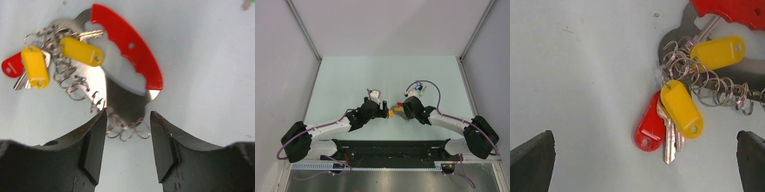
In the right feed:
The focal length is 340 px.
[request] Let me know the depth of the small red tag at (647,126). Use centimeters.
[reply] Roughly 24.9 centimeters from the viewpoint.
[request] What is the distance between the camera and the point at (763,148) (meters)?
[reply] Looks like 0.120 meters.
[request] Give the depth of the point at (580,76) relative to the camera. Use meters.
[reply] 0.250 meters.
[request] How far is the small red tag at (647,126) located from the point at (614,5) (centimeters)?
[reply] Roughly 9.7 centimeters.
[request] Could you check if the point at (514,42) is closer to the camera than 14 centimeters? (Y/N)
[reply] N
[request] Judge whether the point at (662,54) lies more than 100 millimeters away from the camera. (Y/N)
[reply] Y
